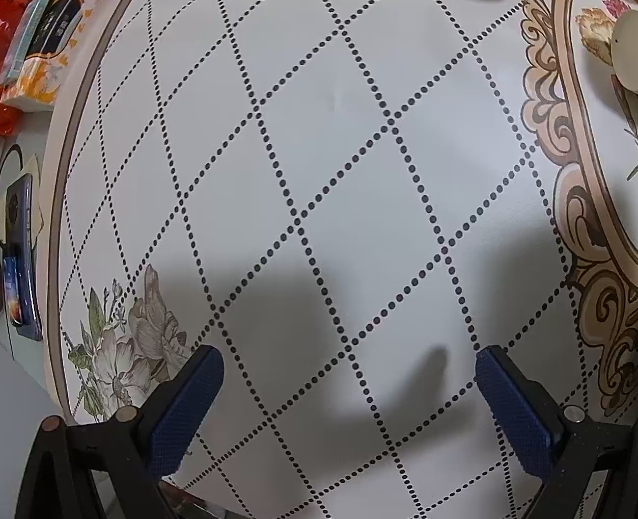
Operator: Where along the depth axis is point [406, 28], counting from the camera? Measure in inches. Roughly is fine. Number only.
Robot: 5
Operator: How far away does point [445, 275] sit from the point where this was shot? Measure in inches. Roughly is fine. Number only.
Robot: 5
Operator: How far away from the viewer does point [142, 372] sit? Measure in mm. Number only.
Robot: 172
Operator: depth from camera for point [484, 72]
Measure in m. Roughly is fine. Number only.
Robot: 0.12
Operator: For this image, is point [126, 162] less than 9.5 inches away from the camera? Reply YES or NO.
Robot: YES
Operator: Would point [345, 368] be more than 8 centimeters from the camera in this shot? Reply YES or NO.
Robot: YES
